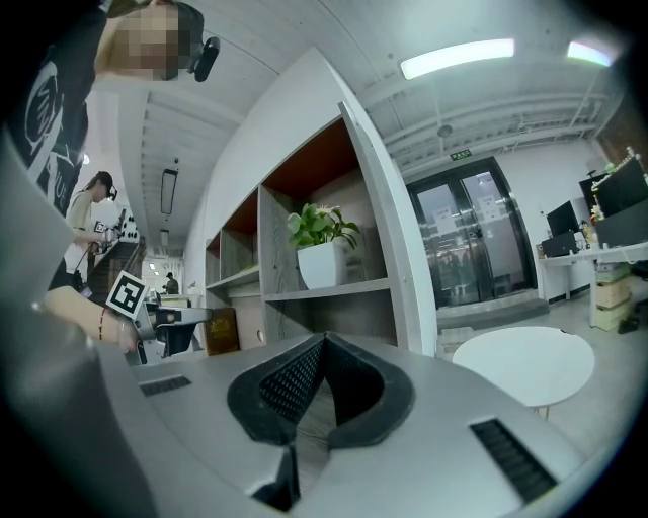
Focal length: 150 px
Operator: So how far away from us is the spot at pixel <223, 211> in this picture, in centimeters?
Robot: About 100.9 centimeters
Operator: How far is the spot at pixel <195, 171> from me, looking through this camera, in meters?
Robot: About 1.719 meters
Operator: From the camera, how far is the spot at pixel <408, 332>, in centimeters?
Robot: About 13.7 centimeters
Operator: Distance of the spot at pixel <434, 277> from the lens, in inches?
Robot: About 87.3 inches
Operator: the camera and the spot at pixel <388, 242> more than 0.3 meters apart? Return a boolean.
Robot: False
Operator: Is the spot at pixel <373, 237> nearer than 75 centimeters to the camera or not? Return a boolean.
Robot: True
